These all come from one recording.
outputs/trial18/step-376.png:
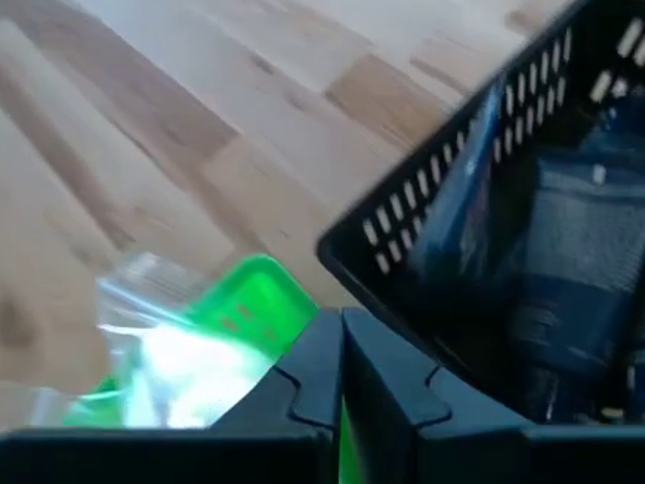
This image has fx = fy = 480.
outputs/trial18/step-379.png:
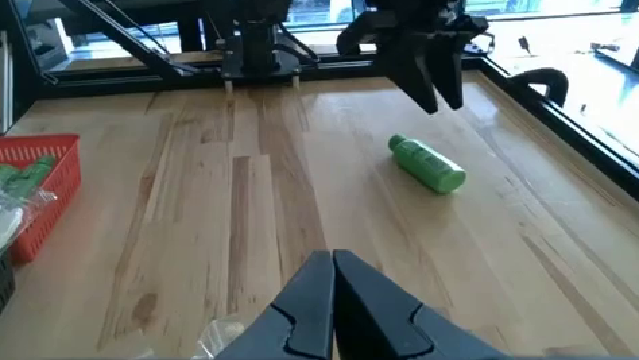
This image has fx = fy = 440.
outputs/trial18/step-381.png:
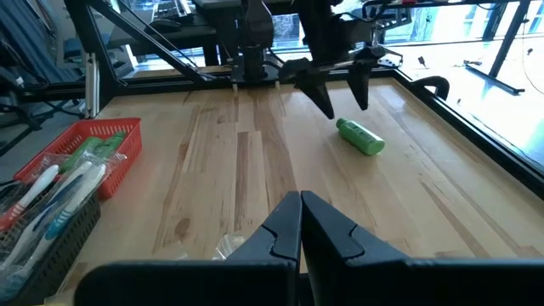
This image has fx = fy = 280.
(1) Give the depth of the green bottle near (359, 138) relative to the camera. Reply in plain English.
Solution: It's 45.7 cm away.
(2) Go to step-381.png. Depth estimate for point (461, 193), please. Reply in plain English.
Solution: I'd estimate 37.9 cm.
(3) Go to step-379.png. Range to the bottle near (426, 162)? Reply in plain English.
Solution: The depth is 46.8 cm.
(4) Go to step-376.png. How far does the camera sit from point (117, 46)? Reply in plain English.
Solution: Maybe 30.4 cm.
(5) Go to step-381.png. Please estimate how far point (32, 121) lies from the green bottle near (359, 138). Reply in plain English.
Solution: My estimate is 299.2 cm.
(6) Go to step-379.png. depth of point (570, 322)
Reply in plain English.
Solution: It's roughly 33.1 cm from the lens.
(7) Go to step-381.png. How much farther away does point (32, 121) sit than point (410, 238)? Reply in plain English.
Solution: Approximately 205.8 cm.
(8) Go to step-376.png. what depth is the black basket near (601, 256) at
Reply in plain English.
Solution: About 16.5 cm.
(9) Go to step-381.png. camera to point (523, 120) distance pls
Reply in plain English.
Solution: I'd say 218.3 cm.
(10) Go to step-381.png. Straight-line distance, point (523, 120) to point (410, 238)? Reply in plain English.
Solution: Roughly 262.2 cm in a straight line.
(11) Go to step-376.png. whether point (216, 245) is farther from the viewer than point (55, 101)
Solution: no
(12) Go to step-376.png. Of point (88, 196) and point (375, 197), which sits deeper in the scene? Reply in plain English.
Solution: Point (88, 196) is deeper.
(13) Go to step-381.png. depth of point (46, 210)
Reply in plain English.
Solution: 29.6 cm, roughly.
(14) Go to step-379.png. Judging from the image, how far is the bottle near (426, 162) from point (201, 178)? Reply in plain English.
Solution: Approximately 24.7 cm.
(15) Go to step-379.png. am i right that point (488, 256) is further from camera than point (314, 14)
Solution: no
